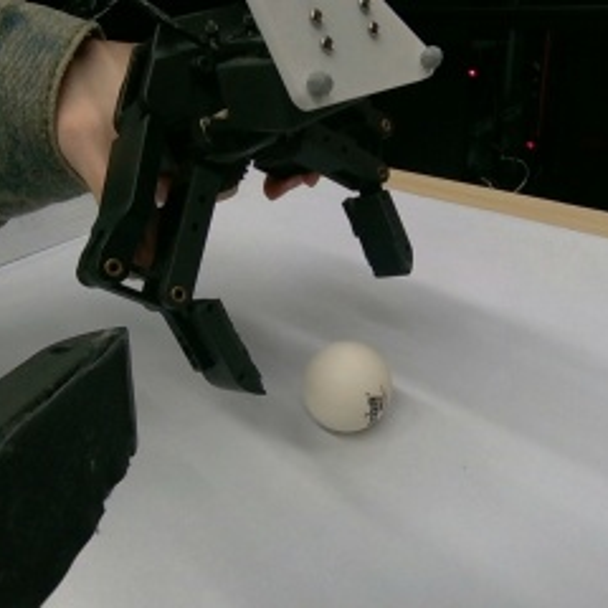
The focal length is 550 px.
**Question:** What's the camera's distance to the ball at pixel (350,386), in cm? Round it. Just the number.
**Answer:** 23

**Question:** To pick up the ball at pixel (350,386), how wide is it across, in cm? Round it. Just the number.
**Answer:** 4

